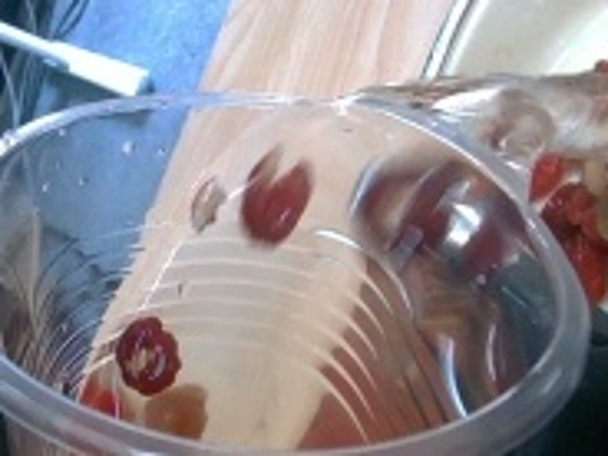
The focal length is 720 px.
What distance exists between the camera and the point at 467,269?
101 millimetres

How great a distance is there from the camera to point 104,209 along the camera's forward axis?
11.7 centimetres

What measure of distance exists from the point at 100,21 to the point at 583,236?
69.63 inches

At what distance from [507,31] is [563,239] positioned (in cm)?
5.0

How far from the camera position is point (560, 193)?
17.2 cm

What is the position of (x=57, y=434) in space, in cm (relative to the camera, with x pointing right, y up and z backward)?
(-2.2, -1.9, -6.2)

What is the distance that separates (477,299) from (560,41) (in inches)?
4.22

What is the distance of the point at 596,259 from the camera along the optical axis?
0.17 metres

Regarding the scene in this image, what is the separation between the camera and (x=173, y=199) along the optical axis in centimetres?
12.3

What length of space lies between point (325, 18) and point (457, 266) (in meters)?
0.31

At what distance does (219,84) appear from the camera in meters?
0.44

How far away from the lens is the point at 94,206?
115mm

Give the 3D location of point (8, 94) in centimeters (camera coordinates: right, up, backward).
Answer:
(-83.1, 38.1, -191.9)

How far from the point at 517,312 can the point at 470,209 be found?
0.050ft

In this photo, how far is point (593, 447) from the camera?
8.5 centimetres

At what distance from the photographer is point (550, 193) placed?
174mm

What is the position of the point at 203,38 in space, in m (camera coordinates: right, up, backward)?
(-0.208, 0.386, -1.460)
